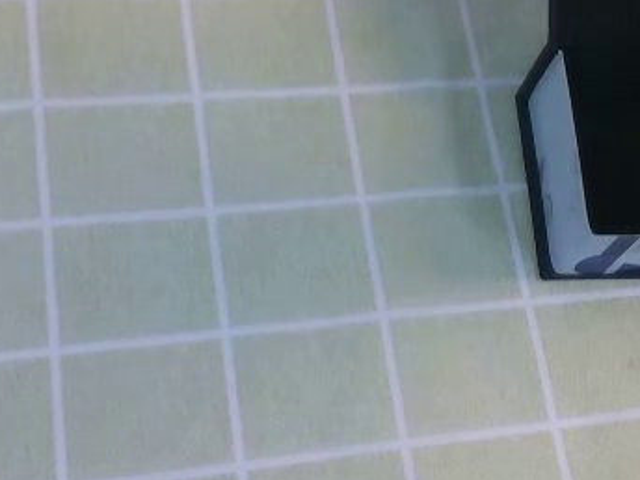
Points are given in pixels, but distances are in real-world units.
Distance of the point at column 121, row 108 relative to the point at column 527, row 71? 5.4 inches
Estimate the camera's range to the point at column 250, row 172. 14.0 inches
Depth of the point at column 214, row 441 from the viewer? 12.7 inches
